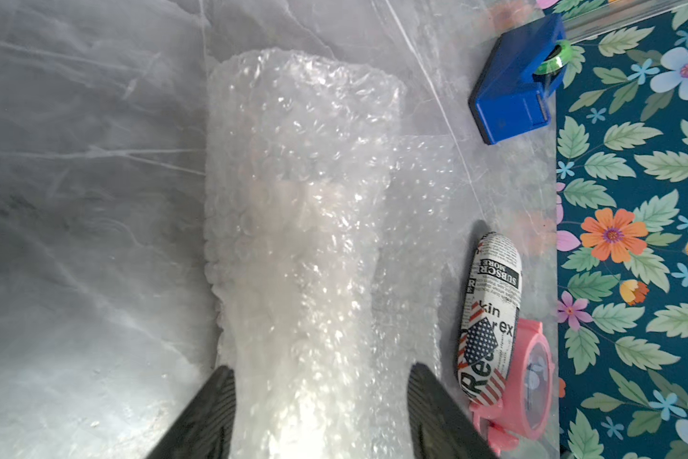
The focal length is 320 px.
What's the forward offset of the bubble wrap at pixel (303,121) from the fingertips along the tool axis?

0.075 metres

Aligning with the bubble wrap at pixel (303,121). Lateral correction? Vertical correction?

left: 0.011 metres, up: 0.054 metres

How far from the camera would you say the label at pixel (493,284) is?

0.319 metres

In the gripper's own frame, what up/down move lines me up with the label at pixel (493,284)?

down: 0.127 metres

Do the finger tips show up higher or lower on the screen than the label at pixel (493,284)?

lower

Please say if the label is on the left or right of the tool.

right

